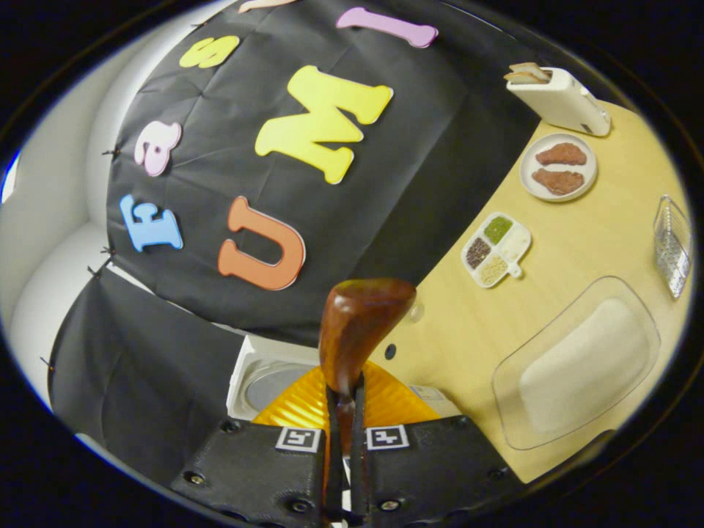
more distant of the surface at (472, 237) / the surface at (224, 203): The surface at (224, 203).
shallower of the cooker lid at (270, 378) and the surface at (251, 427): The surface at (251, 427).
real distance the cooker lid at (270, 378) to the surface at (279, 310): 563 millimeters.
range to the divided seasoning dish at (496, 250): 467 millimeters.
lens-to-spoon at (358, 330) distance: 82 millimeters.
depth at the table at (449, 330): 512 millimeters.
depth reading for the surface at (409, 337): 646 millimeters.
farther of the surface at (416, 228) and the surface at (298, 420): The surface at (416, 228).
